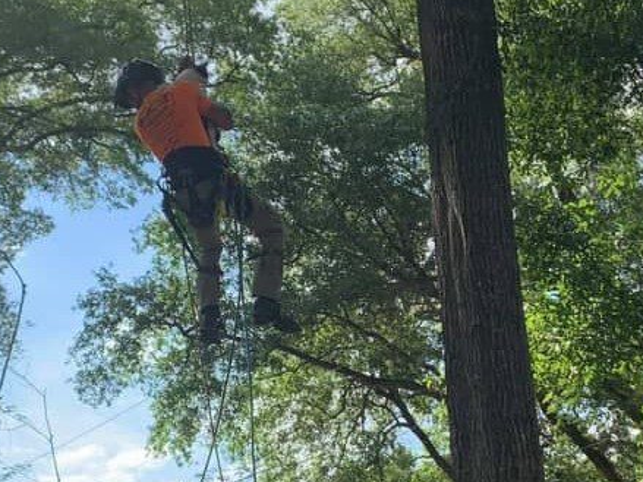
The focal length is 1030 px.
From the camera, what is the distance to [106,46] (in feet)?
44.4

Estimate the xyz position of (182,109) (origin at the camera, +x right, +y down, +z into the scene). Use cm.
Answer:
(-80, -76, 598)

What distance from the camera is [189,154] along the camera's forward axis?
19.7 ft

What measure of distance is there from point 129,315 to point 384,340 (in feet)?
9.43

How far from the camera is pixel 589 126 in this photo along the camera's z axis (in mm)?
7018

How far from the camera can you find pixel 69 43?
43.7 ft

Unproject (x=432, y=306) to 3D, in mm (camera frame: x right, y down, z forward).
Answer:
(1265, 746, 11704)

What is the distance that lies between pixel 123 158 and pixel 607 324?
828 centimetres

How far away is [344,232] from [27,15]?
5361mm

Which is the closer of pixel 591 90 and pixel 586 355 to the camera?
pixel 591 90

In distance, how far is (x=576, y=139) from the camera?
710 centimetres

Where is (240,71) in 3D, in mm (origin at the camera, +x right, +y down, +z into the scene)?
(-1036, -2192, 13316)

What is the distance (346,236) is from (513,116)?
12.4 feet

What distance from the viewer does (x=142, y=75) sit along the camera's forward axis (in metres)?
6.54

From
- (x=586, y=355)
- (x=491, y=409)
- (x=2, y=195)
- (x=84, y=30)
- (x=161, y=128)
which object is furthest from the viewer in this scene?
(x=84, y=30)

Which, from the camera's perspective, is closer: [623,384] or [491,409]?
[491,409]

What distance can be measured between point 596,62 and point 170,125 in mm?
2653

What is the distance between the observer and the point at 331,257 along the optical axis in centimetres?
1091

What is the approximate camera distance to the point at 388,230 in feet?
36.6

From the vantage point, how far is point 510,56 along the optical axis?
21.5 ft

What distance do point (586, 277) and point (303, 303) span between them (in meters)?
3.02

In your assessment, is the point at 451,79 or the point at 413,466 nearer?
the point at 451,79

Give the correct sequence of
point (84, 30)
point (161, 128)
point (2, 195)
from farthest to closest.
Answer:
1. point (84, 30)
2. point (2, 195)
3. point (161, 128)
